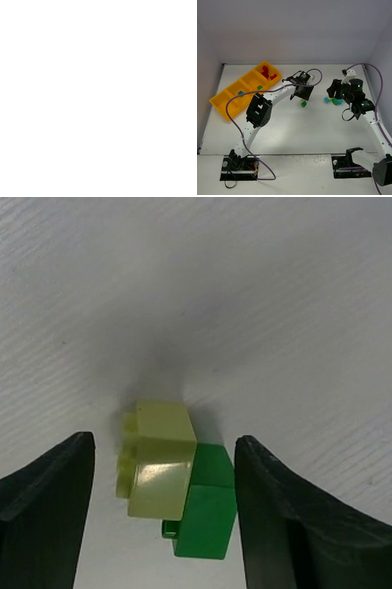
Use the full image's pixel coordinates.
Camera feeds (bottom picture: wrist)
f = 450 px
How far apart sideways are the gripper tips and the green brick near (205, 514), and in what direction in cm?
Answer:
right by 1.5 centimeters
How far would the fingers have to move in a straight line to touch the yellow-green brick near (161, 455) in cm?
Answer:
0.5 centimeters
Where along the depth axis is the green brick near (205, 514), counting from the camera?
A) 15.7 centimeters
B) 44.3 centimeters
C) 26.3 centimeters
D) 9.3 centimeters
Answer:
A
